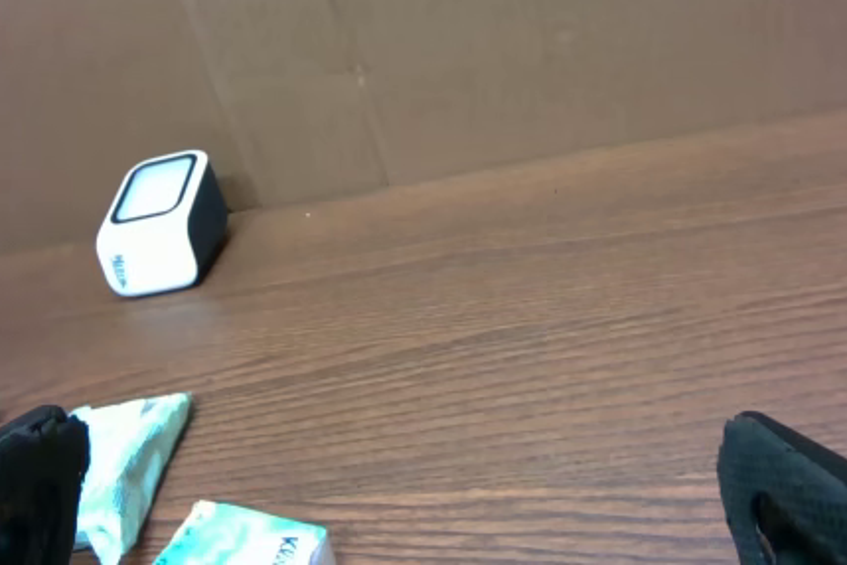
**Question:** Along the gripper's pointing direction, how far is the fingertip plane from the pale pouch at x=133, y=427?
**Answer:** 215 millimeters or so.

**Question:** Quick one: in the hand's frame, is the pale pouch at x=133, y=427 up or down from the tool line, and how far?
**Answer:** The gripper should go 203 millimeters down.

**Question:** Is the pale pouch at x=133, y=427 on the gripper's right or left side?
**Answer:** Left, that's it.

